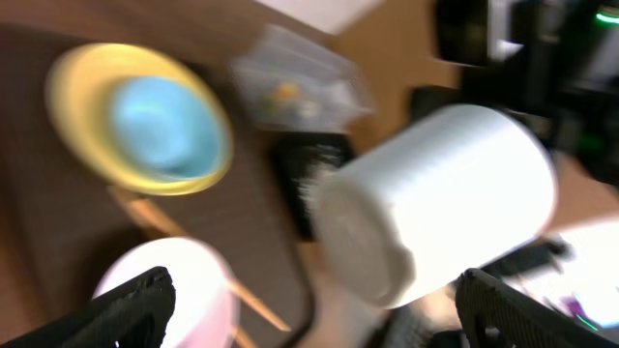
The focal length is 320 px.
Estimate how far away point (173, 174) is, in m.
0.348
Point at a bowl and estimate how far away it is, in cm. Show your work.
Pixel: (164, 125)
Edge pixels: (117, 90), (215, 168)
Size in pixels = √((215 - 117)² + (168 - 90)²) = 125 px
Real size ≈ 13.0 cm
Depth = focal length · real size / size in pixels = 320 · 13.0 / 125 = 33.3 cm
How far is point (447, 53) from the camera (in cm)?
19.5
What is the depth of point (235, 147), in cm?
45.8
